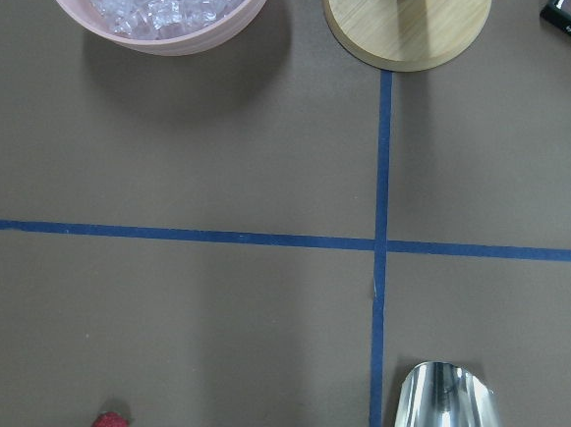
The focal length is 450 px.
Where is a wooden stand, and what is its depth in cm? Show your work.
Position in the image: (404, 14)
Endpoints: (325, 13), (487, 13)
Size in pixels = 487 − 325 = 162 px
True size ≈ 14.3 cm
Distance from the camera = focal length × true size ÷ size in pixels = 450 × 14.3 ÷ 162 = 39.7 cm
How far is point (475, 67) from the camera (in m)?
0.41
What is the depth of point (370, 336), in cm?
39.1
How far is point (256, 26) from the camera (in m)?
0.43
